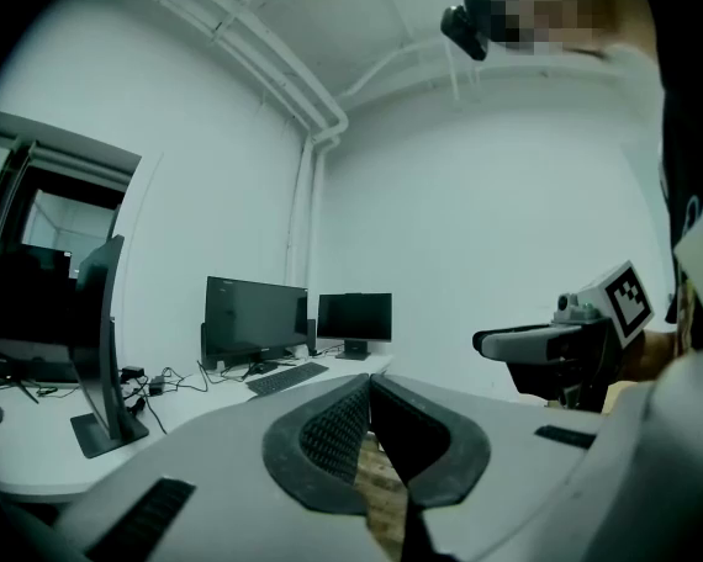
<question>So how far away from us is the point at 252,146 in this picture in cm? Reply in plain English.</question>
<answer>As far as I can tell, the point at 252,146 is 114 cm from the camera.</answer>
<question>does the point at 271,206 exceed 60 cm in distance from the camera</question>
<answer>yes</answer>
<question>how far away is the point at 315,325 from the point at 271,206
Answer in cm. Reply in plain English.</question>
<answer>The 3D distance between the point at 271,206 and the point at 315,325 comes to 97 cm.</answer>
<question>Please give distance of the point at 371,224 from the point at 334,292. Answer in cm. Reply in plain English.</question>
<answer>Taking depth into account, the point at 371,224 and the point at 334,292 are 64 cm apart.</answer>
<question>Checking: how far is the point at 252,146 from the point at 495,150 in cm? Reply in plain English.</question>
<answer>The segment joining the point at 252,146 and the point at 495,150 has a length of 191 cm.</answer>
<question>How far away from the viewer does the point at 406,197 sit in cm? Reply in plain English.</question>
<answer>The point at 406,197 is at a depth of 140 cm.</answer>
